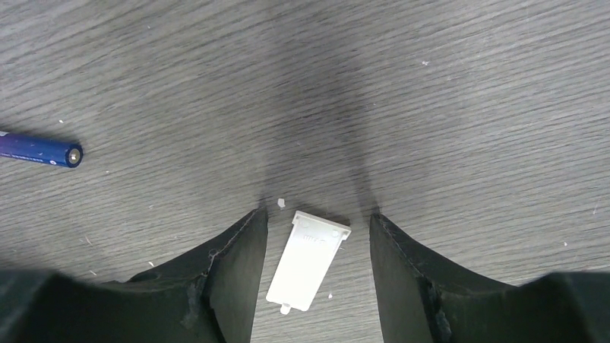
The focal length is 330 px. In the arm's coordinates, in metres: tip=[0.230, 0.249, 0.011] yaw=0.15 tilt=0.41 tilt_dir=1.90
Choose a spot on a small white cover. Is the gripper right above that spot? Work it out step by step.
Small white cover: at (308, 262)
Spot straight below the gripper: (317, 219)
Error right in the picture ≈ -0.005 m
Error up in the picture ≈ -0.027 m
Picture right, in the arm's axes = (cos(yaw), sin(yaw)) = (cos(0.15), sin(0.15)) = (0.989, 0.149)
Picture up, in the arm's axes = (-sin(yaw), cos(yaw)) = (-0.149, 0.989)
Move = error right · picture right + error up · picture up = -0.005 · (0.989, 0.149) + (-0.027) · (-0.149, 0.989) = (-0.001, -0.027) m
Goal = tip + move = (0.230, 0.249) + (-0.001, -0.027) = (0.229, 0.222) m
Length of the move = √((-0.001)² + (-0.027)²) = 0.027 m
Lined up (within 0.02 m)? 0.027 ≥ 0.02, so no
